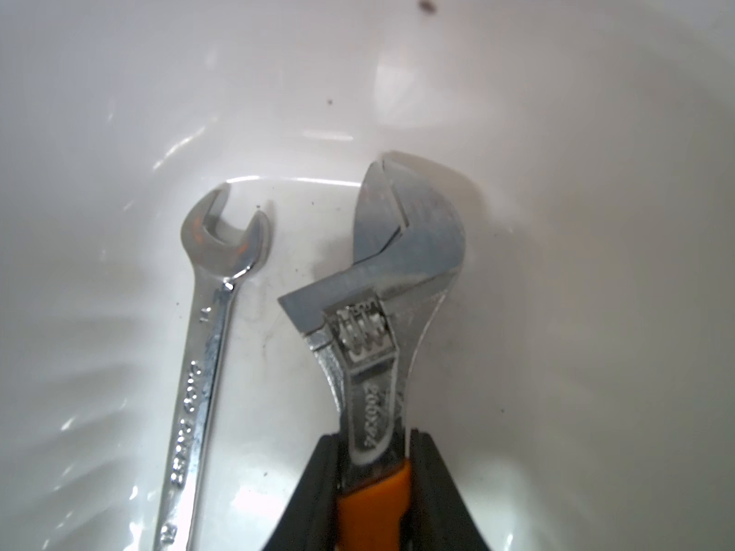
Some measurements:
The distance from the camera to the point at 28,346 is 0.11m.
The segment joining the point at 27,497 and the point at 58,305 has a length of 0.06m.
The vector from the point at 161,277 to the point at 252,483 has a length of 0.07m.
The straight-line distance between the point at 28,346 and the point at 296,89 is 0.12m.
